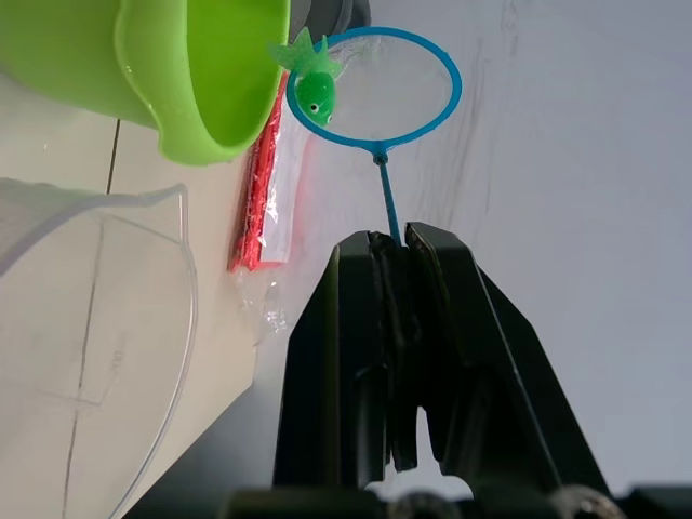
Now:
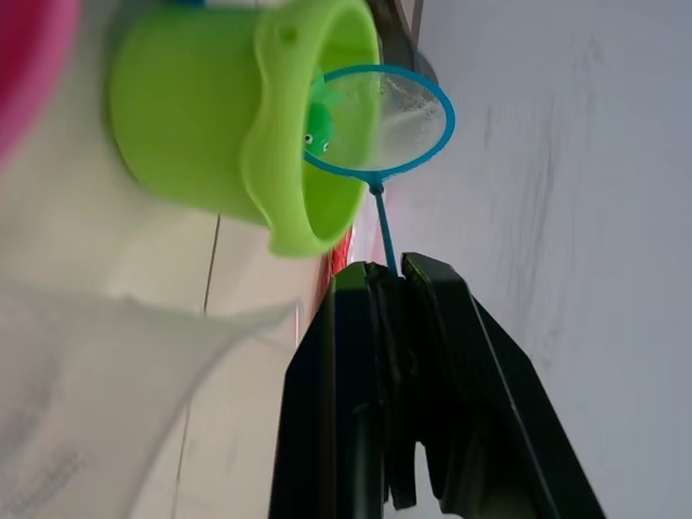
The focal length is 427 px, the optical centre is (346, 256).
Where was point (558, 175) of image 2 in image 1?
[480, 119]
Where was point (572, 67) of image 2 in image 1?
[500, 10]
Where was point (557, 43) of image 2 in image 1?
out of view
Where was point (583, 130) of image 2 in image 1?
[506, 75]
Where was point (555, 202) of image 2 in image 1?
[476, 146]
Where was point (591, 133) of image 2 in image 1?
[513, 79]
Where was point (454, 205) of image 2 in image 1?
hidden
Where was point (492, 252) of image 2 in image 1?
[415, 192]
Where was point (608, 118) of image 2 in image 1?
[529, 65]
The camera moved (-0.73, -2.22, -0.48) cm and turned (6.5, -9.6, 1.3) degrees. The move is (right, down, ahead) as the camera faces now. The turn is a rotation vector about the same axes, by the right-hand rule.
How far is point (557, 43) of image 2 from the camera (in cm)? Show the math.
Same point in image 1: out of view, so can't triangulate
Depth ~ 63.0 cm
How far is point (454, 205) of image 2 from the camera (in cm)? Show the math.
Same point in image 1: hidden, so can't triangulate
Depth ~ 66.9 cm
